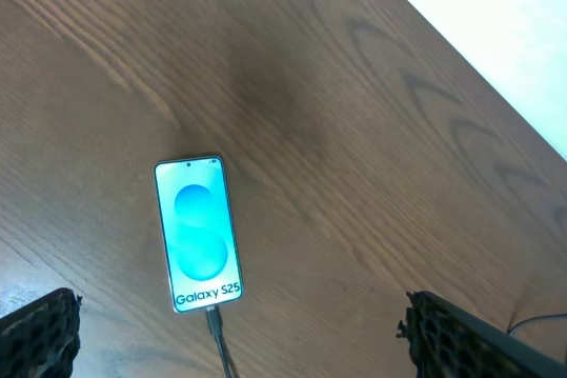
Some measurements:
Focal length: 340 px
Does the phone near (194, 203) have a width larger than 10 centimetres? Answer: No.
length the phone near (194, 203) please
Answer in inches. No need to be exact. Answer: Approximately 6 inches.
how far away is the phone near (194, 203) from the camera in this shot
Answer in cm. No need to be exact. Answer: 34 centimetres from the camera.
